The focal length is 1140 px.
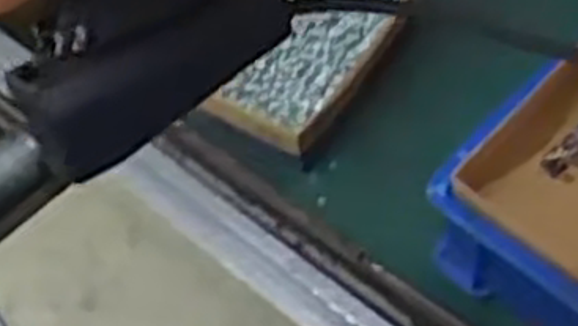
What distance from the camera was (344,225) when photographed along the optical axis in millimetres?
782

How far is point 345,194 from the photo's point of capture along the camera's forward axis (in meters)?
0.79

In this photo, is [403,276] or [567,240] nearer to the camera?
[567,240]

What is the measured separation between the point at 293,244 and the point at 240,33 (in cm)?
50.7

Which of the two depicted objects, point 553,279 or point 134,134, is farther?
point 553,279

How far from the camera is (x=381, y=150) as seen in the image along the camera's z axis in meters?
0.80

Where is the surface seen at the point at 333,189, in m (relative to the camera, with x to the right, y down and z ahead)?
(0.031, 0.019, 0.797)

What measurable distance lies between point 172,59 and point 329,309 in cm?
49.5

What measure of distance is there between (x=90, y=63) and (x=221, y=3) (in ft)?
0.12

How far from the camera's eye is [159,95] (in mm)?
287

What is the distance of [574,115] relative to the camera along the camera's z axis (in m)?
0.73

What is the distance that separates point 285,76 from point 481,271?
22.0 cm

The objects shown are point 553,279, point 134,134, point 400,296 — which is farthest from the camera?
point 400,296

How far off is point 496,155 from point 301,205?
0.504 feet

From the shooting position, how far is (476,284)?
2.390ft

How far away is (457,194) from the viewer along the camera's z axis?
67.8 centimetres

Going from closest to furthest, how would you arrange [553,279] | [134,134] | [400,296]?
[134,134] < [553,279] < [400,296]

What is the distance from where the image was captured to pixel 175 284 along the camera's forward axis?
77.5 cm

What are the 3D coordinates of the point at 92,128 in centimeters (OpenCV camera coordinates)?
(-4.8, -0.8, 28.1)

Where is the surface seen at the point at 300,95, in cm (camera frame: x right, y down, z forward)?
(0.8, -5.0, 84.2)

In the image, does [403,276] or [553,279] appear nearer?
[553,279]

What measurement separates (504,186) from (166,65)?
1.508ft

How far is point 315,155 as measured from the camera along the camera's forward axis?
807 millimetres
